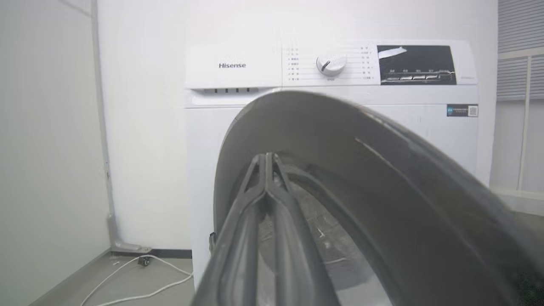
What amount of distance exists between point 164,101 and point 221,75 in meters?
0.689

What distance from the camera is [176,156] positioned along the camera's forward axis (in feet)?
3.380

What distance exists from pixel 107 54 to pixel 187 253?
3.537 ft

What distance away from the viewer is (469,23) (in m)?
0.760

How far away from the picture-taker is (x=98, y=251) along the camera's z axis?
1009 millimetres

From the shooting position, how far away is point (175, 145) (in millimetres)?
1021

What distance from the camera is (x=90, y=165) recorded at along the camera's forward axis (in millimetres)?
949

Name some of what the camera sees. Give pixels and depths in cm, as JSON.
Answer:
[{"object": "wall", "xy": [51, 127], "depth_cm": 75.1}]

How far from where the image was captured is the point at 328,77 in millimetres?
430

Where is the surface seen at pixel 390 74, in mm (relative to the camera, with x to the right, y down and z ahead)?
(252, -151, 428)

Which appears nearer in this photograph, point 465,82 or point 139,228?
point 465,82

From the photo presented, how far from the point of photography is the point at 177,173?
104.4 cm

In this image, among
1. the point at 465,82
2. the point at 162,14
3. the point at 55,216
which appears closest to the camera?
the point at 465,82

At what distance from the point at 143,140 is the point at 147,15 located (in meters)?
0.586

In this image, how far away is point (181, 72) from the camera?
961mm

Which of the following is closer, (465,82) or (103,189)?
(465,82)

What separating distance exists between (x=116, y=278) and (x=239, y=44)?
1.199 metres

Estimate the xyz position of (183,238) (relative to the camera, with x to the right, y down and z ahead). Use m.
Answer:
(-0.455, 0.488, 1.089)
